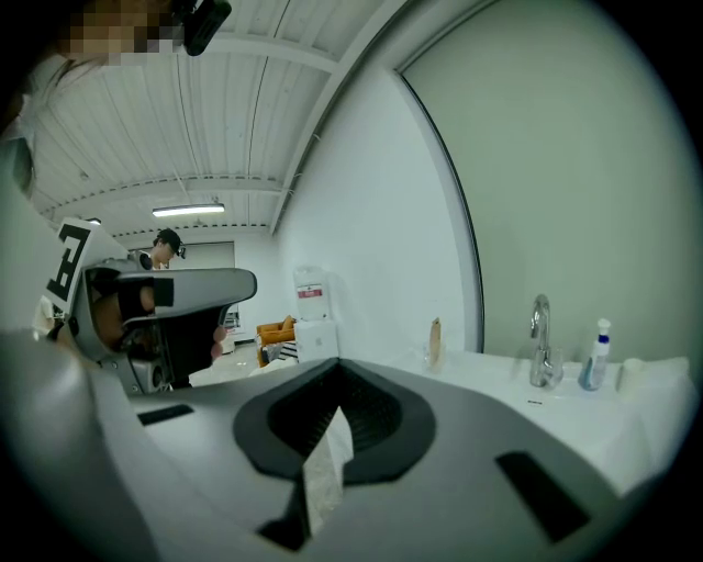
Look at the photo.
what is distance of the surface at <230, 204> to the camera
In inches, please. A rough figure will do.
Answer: 100 inches
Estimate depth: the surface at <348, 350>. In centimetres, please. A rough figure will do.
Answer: 122 centimetres
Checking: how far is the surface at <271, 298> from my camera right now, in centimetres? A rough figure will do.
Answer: 369 centimetres
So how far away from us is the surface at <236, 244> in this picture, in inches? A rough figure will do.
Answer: 137 inches
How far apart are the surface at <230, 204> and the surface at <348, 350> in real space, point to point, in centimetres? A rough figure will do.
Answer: 323 centimetres
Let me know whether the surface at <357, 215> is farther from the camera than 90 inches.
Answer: no
